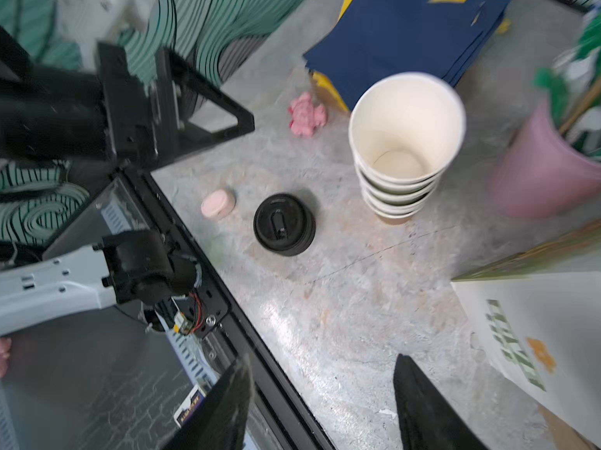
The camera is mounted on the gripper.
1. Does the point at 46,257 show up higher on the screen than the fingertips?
yes
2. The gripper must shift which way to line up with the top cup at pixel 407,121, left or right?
right
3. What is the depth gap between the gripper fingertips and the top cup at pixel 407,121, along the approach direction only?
~20.9 centimeters
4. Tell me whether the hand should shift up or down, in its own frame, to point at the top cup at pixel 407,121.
up
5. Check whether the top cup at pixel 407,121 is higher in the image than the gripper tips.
yes
